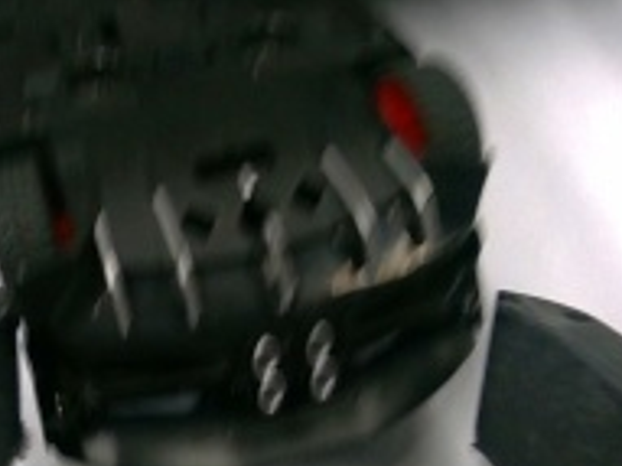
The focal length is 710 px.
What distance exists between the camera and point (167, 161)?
0.09 m

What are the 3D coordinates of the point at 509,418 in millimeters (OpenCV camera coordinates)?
(24, 23, 91)

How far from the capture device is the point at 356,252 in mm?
83

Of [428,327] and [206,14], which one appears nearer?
[428,327]

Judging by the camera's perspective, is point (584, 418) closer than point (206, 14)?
Yes

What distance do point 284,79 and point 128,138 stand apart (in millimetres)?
24

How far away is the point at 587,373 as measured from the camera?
78 millimetres

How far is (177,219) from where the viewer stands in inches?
3.18

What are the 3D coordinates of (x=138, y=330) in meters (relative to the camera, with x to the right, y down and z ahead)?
(-0.019, 0.010, 0.074)

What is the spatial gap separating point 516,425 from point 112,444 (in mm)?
48

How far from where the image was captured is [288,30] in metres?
0.11

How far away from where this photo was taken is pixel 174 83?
97 millimetres

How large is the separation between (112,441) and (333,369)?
1.06 inches

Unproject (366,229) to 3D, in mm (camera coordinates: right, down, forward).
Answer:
(6, 0, 84)

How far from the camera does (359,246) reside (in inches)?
3.27

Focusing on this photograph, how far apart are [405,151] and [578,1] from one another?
106 mm

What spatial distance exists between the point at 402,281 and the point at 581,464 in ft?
0.09

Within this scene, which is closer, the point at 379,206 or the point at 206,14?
the point at 379,206

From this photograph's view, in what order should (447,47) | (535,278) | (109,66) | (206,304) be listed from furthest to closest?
1. (447,47)
2. (535,278)
3. (109,66)
4. (206,304)

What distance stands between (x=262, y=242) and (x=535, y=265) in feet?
0.23

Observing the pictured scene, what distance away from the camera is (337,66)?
0.10m

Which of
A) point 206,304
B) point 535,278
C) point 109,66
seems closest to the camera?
point 206,304

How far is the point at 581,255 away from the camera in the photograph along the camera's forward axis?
0.448ft
